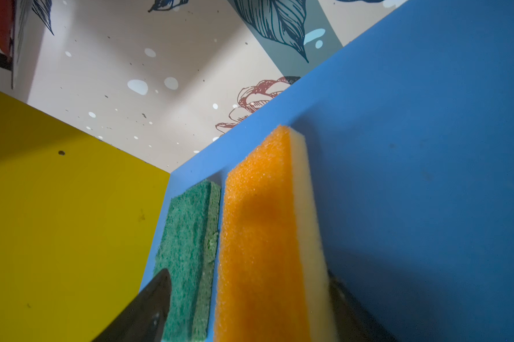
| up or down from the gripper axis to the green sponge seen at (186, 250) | down |
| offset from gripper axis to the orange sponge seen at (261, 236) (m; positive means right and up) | [0.011, 0.007] |
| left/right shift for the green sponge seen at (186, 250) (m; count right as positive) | -0.046 |
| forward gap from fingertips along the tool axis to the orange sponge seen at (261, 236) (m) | 0.018 |
